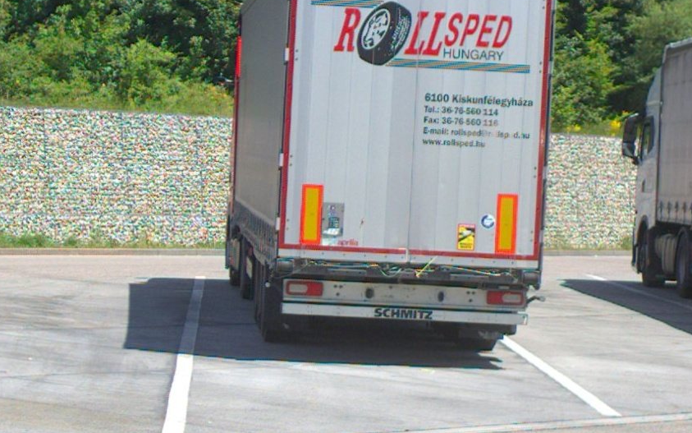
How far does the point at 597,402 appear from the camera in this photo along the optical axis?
2376cm

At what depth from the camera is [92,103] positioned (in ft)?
181

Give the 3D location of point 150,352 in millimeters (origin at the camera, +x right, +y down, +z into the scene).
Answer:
(-1874, 1296, 26946)

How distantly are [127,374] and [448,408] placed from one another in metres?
3.14

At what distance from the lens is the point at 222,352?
27.2m

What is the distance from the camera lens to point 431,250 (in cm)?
2669

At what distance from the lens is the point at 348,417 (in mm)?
21374

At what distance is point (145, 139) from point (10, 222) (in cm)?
403

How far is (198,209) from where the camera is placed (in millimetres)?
55327

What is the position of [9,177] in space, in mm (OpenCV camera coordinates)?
(-6210, -705, 51817)

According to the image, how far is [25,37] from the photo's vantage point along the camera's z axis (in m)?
55.7

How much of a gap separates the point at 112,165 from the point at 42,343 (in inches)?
1038

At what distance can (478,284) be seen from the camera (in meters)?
28.8

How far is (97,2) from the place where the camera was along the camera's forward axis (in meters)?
57.3

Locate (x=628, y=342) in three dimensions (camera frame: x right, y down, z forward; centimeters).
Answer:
(316, 140, 3160)
